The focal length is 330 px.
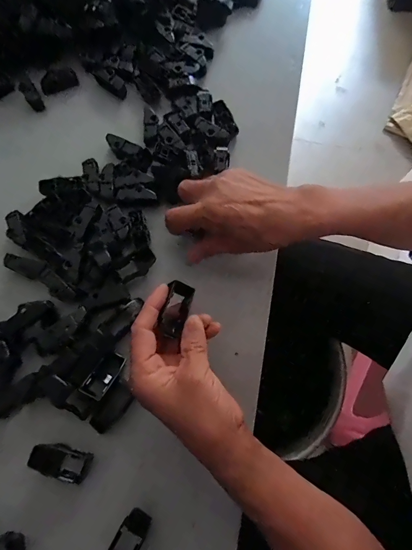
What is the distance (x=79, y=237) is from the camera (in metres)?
0.341

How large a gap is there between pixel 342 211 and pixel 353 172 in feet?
2.832

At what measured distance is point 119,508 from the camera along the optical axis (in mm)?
283

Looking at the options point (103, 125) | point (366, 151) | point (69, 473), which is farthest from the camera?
point (366, 151)

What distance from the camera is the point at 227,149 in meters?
0.375

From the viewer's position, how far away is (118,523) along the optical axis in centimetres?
27.8

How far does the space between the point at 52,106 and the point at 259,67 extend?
0.903 feet

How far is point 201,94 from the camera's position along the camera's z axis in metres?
0.397

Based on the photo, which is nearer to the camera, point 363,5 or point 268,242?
point 268,242

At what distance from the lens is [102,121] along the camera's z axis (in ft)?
1.325

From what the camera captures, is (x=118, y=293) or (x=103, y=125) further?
(x=103, y=125)

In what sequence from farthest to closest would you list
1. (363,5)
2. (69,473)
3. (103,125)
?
(363,5)
(103,125)
(69,473)

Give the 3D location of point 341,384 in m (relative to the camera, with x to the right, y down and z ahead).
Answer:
(0.210, 0.170, 0.505)

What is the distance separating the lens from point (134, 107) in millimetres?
400

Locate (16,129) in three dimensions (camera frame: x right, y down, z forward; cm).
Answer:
(-23.6, -18.1, 40.4)

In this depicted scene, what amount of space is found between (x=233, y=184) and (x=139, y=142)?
0.512 feet

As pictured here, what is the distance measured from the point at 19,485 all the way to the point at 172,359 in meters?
0.170

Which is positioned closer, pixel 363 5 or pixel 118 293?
pixel 118 293

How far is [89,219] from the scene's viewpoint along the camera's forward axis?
348mm

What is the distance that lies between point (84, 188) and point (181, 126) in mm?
132

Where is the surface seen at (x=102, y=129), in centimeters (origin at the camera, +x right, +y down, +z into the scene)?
(-12.7, -17.8, 39.9)

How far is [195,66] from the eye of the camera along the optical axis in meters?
0.405

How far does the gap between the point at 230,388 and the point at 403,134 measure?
1078mm
